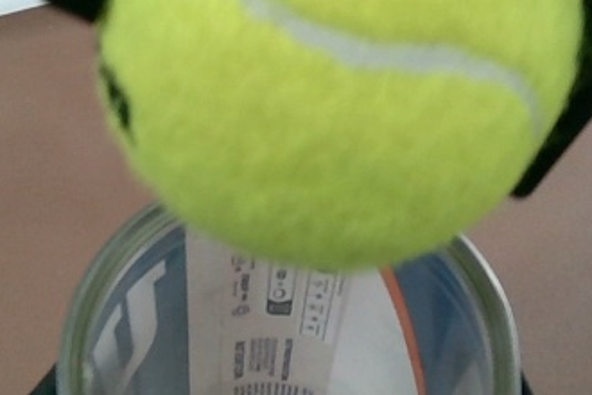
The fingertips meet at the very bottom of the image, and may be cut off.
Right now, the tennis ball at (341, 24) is 111 millimeters from the gripper tips.
